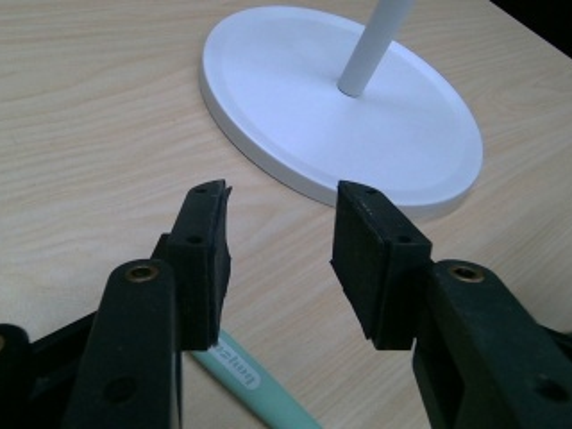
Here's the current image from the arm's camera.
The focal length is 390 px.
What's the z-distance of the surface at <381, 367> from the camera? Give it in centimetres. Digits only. 17.4
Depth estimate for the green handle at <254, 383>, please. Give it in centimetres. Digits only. 14.4
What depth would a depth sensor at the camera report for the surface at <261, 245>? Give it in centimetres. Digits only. 19.1
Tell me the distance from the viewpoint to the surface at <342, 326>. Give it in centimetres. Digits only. 18.0
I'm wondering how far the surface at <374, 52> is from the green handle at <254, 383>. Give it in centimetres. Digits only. 21.0
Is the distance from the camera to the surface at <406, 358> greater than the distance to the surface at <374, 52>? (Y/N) N
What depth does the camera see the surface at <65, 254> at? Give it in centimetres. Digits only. 15.5
